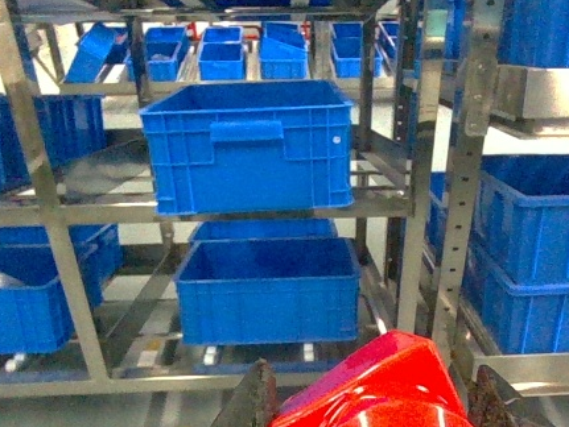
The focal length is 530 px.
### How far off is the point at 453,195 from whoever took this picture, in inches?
39.0 in.

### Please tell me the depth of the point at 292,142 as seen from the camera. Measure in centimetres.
82.8 cm.

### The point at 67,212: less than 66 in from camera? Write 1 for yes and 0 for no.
1

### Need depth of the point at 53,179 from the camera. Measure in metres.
0.957 m.

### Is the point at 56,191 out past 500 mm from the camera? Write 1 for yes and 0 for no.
1

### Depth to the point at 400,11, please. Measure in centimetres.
141.0 cm.

